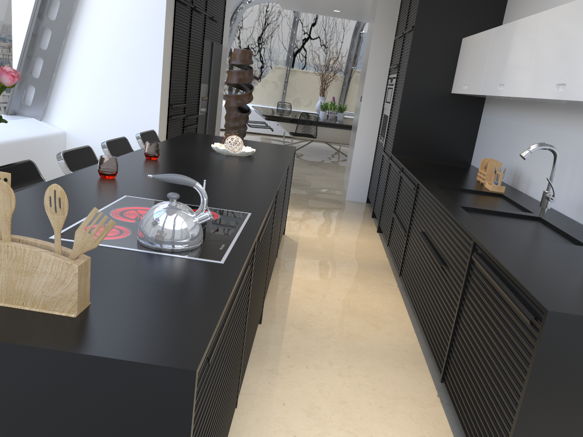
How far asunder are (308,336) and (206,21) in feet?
15.7

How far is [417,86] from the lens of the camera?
16.3ft

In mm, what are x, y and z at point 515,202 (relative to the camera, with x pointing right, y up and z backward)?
(1481, 104, -3339)

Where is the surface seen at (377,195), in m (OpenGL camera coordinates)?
(0.99, 0.27, -5.81)

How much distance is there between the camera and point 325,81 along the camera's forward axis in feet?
35.1

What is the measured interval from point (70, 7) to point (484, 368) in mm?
4828

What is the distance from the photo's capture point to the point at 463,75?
462cm

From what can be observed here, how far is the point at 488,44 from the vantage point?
158 inches

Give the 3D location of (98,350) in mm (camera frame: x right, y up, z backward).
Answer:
(-394, -270, -1029)

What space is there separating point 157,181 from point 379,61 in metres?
4.49

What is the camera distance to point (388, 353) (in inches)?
115

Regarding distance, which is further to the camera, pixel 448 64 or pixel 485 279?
pixel 448 64

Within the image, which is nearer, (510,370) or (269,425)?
(510,370)

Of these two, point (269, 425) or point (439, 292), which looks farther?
point (439, 292)

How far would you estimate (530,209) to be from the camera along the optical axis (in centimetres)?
314

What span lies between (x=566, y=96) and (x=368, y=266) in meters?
2.14

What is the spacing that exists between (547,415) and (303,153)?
9.17 meters

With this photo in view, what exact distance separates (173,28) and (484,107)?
3216mm

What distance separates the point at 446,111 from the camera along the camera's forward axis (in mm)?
5026

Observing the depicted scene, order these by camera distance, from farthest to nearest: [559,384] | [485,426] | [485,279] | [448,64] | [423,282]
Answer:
[448,64] > [423,282] > [485,279] > [485,426] > [559,384]

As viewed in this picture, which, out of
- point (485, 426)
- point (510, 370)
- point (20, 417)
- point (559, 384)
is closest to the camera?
point (20, 417)

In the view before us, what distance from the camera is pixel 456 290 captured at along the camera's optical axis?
2489mm

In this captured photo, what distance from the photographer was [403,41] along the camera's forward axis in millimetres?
5417
